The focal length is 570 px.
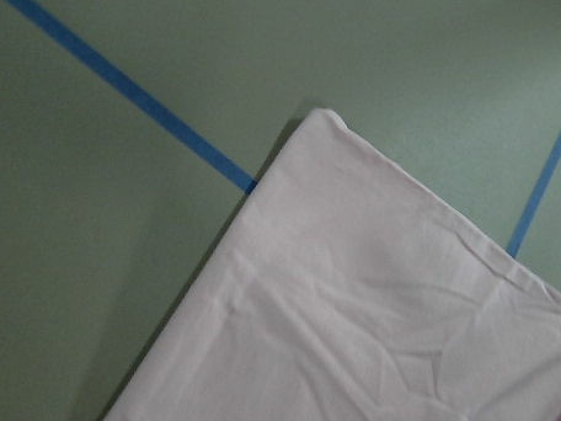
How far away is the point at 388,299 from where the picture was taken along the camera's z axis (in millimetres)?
364

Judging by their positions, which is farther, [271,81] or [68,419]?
[271,81]

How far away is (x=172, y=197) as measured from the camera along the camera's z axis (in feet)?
1.08

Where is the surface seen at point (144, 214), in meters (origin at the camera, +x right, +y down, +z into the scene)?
(-0.074, 0.002, 0.322)

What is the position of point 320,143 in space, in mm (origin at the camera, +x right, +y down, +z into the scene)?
(26, -43, 365)

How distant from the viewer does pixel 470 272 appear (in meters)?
0.39

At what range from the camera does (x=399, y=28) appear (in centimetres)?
40.1

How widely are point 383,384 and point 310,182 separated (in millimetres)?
134

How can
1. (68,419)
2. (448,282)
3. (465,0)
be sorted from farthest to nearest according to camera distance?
(465,0) → (448,282) → (68,419)

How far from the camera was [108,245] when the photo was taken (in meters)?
0.31

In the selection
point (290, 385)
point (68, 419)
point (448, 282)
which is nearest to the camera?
point (68, 419)

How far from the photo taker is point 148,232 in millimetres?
322

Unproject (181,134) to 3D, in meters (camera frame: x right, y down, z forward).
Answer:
(-0.057, -0.044, 0.335)

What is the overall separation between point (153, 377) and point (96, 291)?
0.05m

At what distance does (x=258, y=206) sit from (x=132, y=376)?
4.58 inches

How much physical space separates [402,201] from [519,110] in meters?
0.13

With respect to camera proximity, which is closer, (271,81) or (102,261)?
(102,261)

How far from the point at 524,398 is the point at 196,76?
306 mm

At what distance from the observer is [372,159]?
377 millimetres

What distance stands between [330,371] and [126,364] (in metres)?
0.12

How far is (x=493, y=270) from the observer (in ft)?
1.30

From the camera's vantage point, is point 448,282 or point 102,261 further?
point 448,282

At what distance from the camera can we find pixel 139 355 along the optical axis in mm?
310
